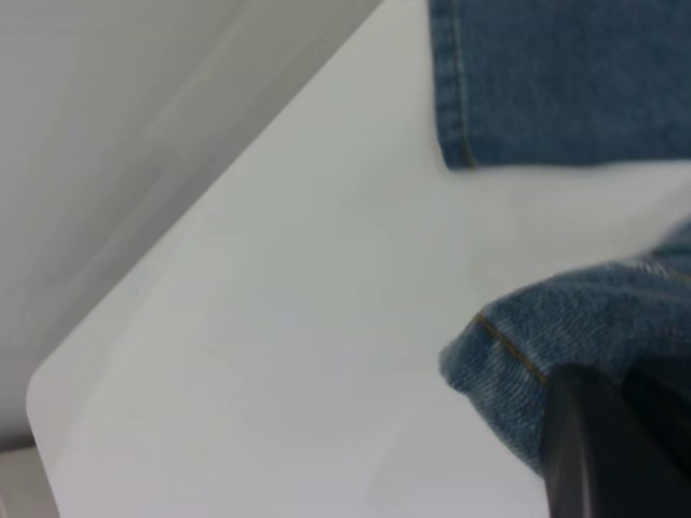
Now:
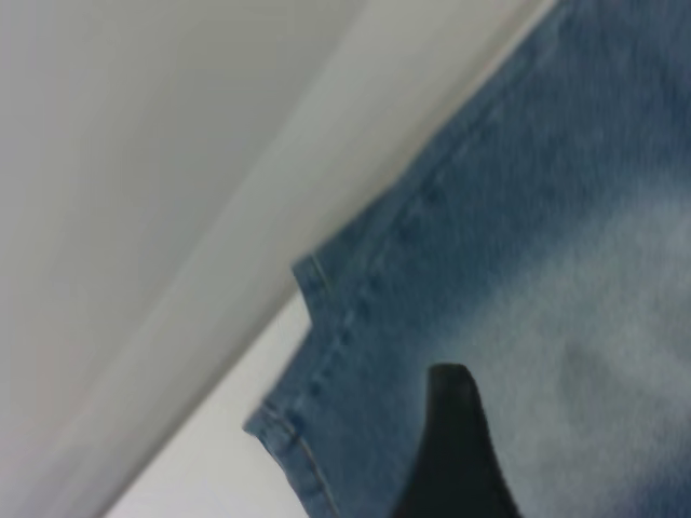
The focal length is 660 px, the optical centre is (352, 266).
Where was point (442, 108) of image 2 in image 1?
out of view
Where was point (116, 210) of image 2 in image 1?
out of view
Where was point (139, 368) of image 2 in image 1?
[245, 55]
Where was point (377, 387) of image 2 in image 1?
[504, 37]
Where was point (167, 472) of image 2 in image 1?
[269, 152]
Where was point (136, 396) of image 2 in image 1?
[238, 87]
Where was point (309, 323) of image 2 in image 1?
out of view
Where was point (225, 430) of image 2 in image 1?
[332, 105]
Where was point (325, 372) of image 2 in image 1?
[448, 31]
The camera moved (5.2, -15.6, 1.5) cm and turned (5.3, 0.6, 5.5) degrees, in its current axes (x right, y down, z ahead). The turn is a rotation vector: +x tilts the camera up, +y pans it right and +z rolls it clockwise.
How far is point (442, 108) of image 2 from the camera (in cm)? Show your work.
In image 1: out of view, so can't triangulate
Depth ~ 33.7 cm
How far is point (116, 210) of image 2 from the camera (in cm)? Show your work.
In image 1: out of view, so can't triangulate
Depth ~ 36.2 cm
